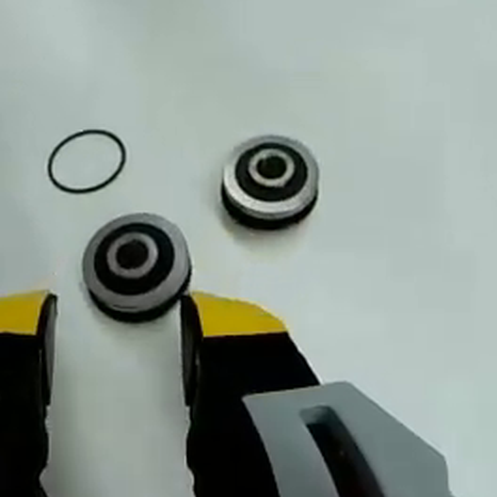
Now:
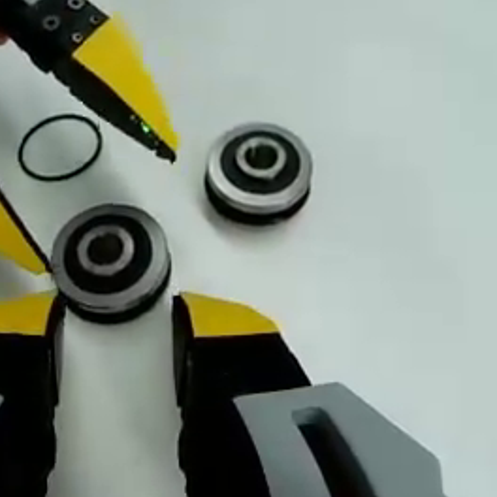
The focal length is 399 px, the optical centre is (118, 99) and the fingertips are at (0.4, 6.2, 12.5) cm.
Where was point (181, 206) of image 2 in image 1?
[199, 213]
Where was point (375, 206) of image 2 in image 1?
[378, 209]
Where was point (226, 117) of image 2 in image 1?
[240, 130]
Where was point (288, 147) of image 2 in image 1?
[297, 158]
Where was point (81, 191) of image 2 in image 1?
[108, 201]
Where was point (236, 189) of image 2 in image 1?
[249, 197]
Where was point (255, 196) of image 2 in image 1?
[266, 204]
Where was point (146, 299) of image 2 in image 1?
[168, 300]
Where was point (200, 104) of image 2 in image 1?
[214, 116]
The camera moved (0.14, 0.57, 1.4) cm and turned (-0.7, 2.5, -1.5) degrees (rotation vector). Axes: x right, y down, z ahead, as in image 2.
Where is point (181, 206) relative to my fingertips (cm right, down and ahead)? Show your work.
Match in image 1: (199, 213)
Lens distortion: small
With the camera's turn undone = (199, 213) rotated by (0.7, -2.5, 1.5) degrees = (178, 209)
Parallax in x = 178 - 181 = -3 px, too small to triangulate
Depth ≈ 15.9 cm
Right of the camera ≈ 2.6 cm
Down from the camera ≈ 4.4 cm
Offset = (right, down, depth) - fingertips = (2.6, 4.4, 15.9) - (0.4, 6.2, 12.5) = (2.2, -1.8, 3.4) cm
Between the fingers? no
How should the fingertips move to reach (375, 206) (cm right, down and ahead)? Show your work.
Match in image 1: (378, 209)
Lens distortion: too large to triangulate
Depth ≈ 13.6 cm
Right of the camera ≈ 10.6 cm
Down from the camera ≈ 4.4 cm
Offset = (right, down, depth) - fingertips = (10.6, 4.4, 13.6) - (0.4, 6.2, 12.5) = (10.2, -1.8, 1.1) cm
Between the fingers? no
